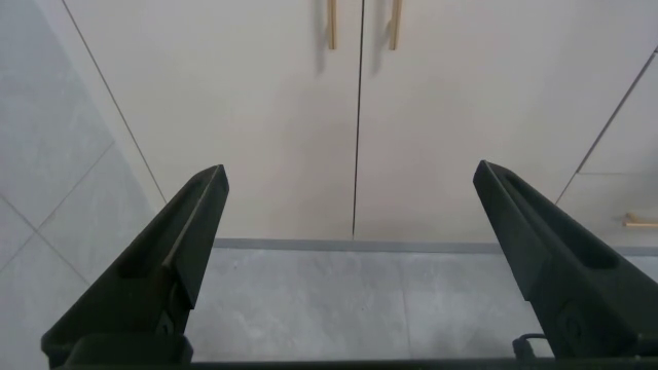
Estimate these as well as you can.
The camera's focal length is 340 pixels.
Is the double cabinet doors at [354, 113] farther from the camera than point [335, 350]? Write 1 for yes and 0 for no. 0
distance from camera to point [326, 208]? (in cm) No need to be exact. 66
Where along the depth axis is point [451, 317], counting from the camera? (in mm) 698
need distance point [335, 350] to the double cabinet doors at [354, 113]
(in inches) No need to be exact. 18
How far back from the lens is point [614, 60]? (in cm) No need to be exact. 44
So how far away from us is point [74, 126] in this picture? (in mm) 481
